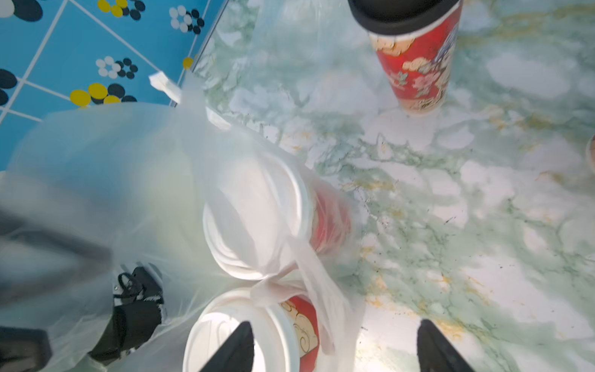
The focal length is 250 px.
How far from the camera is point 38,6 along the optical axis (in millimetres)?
426

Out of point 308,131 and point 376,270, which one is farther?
point 308,131

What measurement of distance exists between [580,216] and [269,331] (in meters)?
0.302

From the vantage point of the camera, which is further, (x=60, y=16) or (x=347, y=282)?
(x=60, y=16)

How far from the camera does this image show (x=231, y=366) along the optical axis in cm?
7.7

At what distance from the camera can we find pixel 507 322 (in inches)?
8.91

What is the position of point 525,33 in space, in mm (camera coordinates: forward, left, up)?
(266, -264, 165)

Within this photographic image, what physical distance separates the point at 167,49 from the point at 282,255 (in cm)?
54.5

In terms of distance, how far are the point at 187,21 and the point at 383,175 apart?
0.508 metres

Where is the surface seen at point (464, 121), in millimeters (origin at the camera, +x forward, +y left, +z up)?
(280, -198, 72)

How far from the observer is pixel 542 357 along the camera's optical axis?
0.685 ft

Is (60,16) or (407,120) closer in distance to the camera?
(407,120)

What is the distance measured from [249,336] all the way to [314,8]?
462 millimetres

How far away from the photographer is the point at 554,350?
205mm

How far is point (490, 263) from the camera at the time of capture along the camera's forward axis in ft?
0.795

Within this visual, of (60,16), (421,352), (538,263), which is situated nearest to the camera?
(421,352)

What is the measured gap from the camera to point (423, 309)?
0.868 ft

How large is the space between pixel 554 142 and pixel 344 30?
0.304m

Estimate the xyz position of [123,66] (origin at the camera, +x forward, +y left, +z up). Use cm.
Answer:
(51.9, 31.9, 20.8)

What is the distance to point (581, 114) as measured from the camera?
22.8cm

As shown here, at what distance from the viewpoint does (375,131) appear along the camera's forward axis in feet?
1.084

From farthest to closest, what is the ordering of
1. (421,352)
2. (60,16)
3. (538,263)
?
(60,16) → (538,263) → (421,352)

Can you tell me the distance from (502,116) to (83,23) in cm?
63.3
